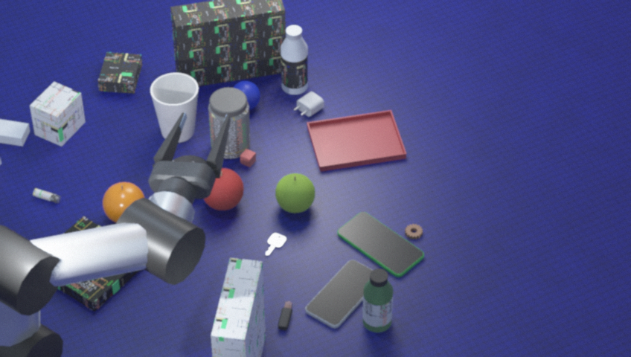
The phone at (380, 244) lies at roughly 2.91 m from the camera.
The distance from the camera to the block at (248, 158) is 3.04 m.
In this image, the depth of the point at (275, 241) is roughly 2.92 m.
